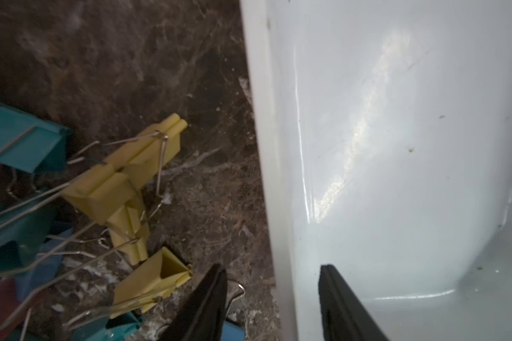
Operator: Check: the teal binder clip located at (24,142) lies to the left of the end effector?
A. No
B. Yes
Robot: B
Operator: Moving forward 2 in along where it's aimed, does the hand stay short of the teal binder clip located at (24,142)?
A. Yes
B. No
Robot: B
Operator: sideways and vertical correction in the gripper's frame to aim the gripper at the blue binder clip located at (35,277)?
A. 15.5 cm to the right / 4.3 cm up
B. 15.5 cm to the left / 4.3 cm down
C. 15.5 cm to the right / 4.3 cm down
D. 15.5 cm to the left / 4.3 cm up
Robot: B
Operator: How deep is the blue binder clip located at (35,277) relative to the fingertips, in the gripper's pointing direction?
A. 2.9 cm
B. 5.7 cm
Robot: A
